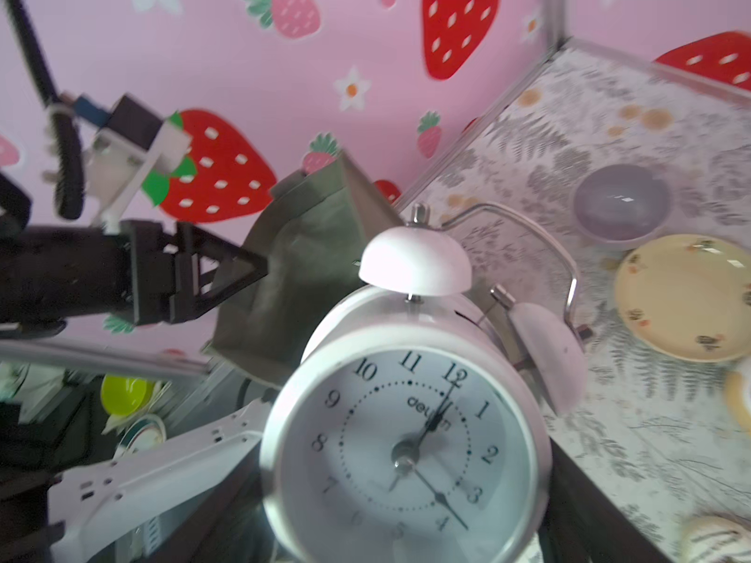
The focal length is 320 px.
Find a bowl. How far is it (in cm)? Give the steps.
Pixel: (125, 393)
Endpoints: (100, 393), (150, 399)
Size in pixels = √((150 - 100)² + (399 - 393)²) = 50 px
True size ≈ 11.6 cm
Depth = focal length · true size / size in pixels = 320 · 11.6 / 50 = 74.2 cm
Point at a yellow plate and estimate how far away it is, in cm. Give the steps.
Pixel: (698, 300)
Endpoints: (697, 235), (697, 361)
Size in pixels = 361 - 235 = 126 px
True size ≈ 14.8 cm
Depth = focal length · true size / size in pixels = 320 · 14.8 / 126 = 37.6 cm
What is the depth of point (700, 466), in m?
0.34
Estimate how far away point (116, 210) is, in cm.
20.8
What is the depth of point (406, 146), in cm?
64.4
